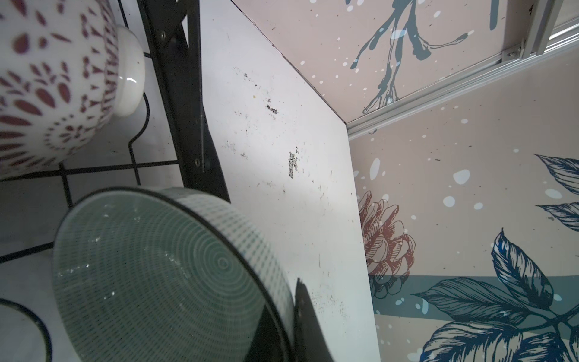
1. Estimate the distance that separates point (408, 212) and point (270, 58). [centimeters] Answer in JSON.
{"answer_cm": 48.2}
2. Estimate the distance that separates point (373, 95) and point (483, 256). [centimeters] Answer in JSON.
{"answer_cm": 43.9}
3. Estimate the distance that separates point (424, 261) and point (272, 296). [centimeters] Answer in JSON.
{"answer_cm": 55.9}
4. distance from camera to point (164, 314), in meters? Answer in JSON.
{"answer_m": 0.117}
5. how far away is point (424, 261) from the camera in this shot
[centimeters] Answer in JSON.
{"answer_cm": 48.6}
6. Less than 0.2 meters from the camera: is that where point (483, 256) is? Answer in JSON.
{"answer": false}
